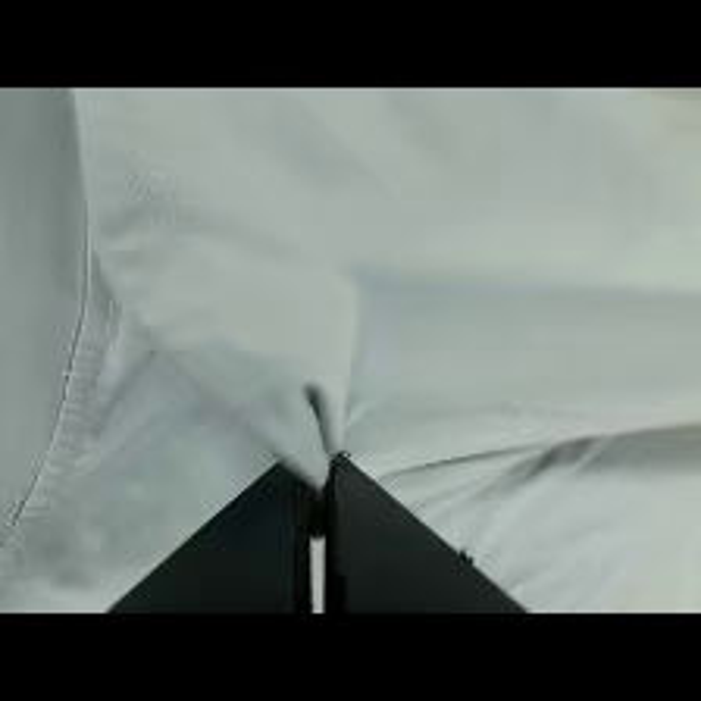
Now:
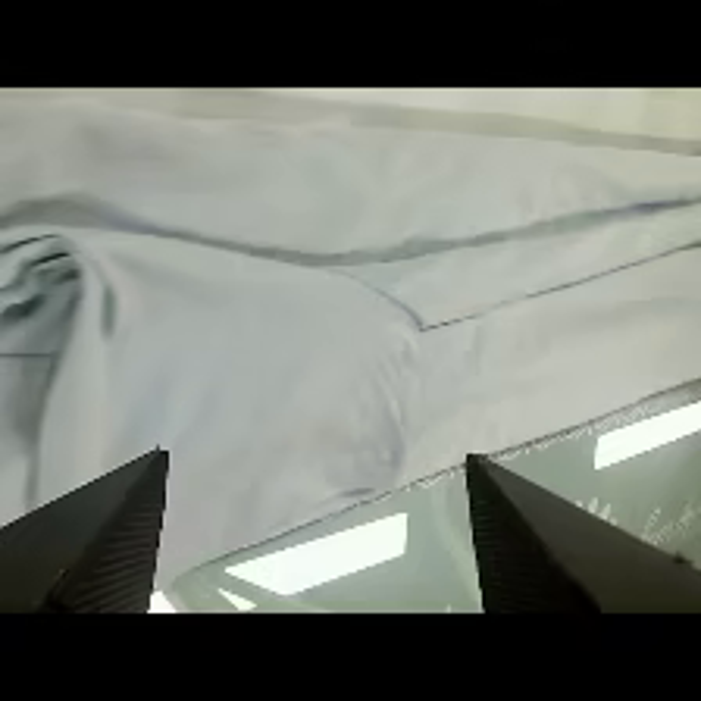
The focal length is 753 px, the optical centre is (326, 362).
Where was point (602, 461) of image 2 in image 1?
out of view
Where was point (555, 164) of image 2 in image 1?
out of view
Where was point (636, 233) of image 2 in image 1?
out of view
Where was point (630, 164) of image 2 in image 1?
out of view
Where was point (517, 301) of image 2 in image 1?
out of view
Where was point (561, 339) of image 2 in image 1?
out of view
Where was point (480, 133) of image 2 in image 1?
out of view
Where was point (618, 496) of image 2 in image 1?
out of view
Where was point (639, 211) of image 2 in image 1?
out of view
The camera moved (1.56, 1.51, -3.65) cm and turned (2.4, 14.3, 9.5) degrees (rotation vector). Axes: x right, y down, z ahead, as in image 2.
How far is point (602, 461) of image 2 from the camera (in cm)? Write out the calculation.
Match in image 1: out of view, so can't triangulate
Depth by eye ≈ 51.4 cm
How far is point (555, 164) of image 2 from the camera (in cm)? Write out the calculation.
Match in image 1: out of view, so can't triangulate
Depth by eye ≈ 40.3 cm
